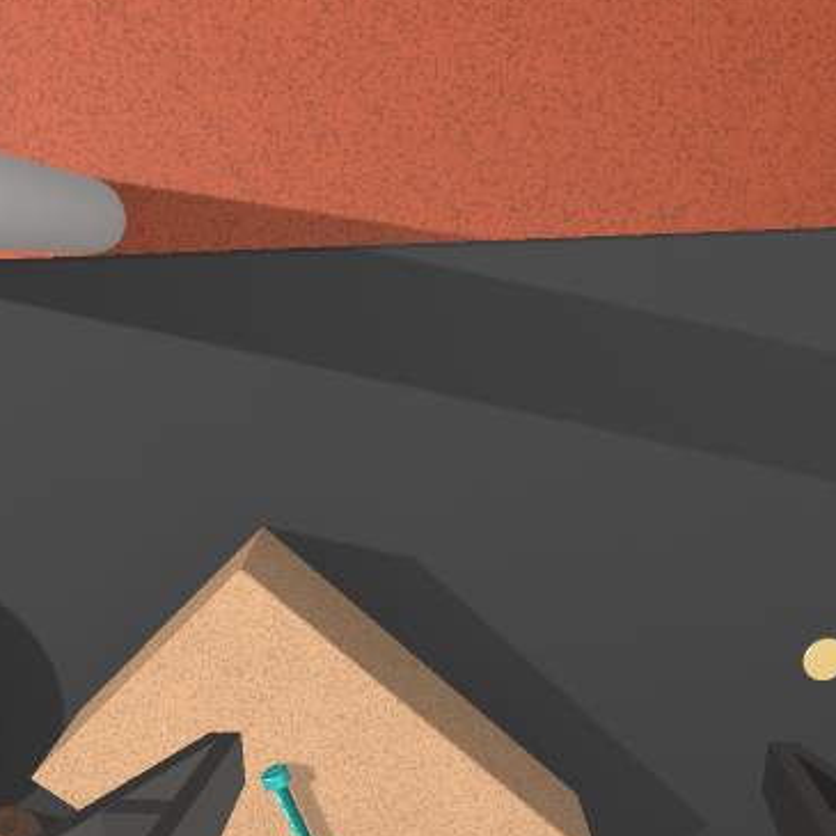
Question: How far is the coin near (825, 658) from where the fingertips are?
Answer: 38.8 cm

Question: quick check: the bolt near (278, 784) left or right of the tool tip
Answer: Left

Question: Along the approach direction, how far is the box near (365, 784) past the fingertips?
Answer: 23.3 cm

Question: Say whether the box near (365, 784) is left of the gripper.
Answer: Yes

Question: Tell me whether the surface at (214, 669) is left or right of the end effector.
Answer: Left

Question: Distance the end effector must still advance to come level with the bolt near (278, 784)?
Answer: 21.8 cm

